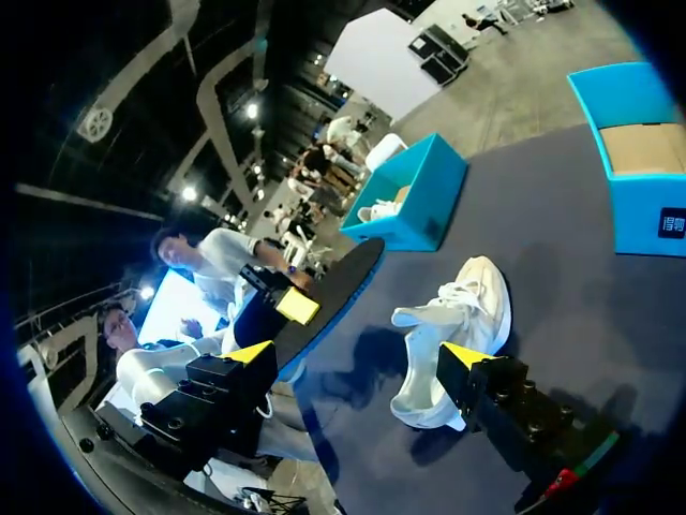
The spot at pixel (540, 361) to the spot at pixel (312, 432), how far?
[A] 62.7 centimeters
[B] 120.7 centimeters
A
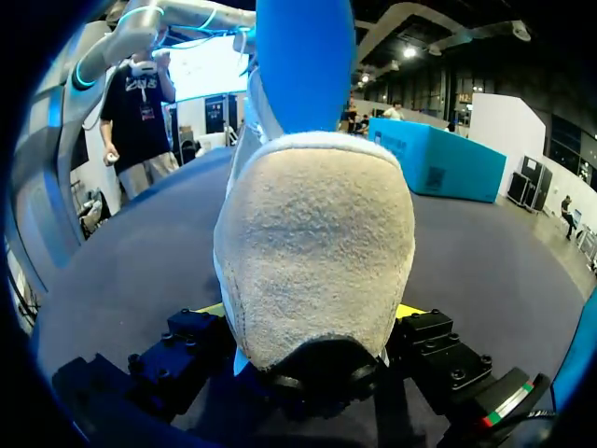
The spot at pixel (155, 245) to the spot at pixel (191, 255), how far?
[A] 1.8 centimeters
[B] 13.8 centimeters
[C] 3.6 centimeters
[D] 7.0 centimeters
D
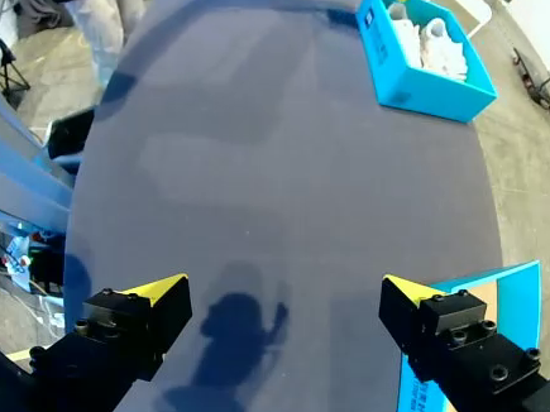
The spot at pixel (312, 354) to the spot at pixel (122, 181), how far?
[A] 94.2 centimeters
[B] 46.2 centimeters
B
